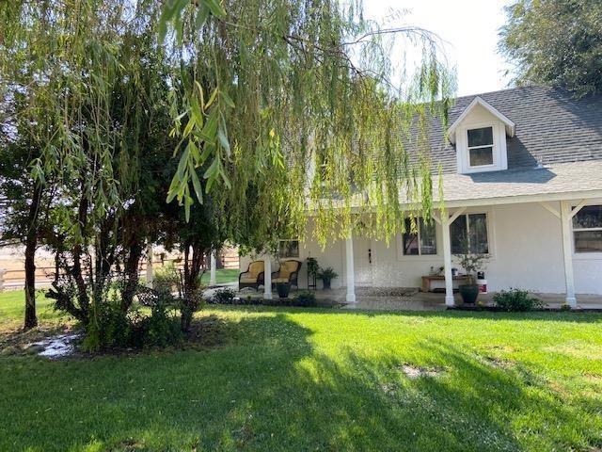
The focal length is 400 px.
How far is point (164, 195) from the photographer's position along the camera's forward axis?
638cm

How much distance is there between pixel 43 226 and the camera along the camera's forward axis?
7.16 m

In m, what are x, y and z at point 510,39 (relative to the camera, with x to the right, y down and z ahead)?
(8.89, -7.93, 17.03)

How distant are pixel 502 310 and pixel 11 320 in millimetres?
11826

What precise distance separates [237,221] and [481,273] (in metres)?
7.78

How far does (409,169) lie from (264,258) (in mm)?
7850

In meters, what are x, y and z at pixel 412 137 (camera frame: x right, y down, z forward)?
(1.48, -1.18, 5.34)

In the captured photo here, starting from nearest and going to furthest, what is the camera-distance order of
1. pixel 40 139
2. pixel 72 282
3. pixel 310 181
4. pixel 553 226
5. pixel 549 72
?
pixel 40 139
pixel 310 181
pixel 72 282
pixel 553 226
pixel 549 72

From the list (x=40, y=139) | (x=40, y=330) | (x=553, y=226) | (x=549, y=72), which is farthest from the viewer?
(x=549, y=72)

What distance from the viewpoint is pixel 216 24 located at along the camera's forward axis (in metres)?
3.56

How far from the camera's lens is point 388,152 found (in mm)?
4922

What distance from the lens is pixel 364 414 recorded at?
12.9ft

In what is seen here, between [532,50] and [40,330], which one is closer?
[40,330]

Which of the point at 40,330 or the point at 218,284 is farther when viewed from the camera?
the point at 218,284

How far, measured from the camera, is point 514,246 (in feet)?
37.3

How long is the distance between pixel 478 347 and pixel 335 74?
4534mm

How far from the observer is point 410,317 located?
852 cm

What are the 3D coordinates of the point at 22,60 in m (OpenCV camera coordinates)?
(-2.74, -1.62, 3.94)

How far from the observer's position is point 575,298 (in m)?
9.45

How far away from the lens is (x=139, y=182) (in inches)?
221

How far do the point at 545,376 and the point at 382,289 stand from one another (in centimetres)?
810

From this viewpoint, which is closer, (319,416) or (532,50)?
(319,416)

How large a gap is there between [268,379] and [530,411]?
2.86m
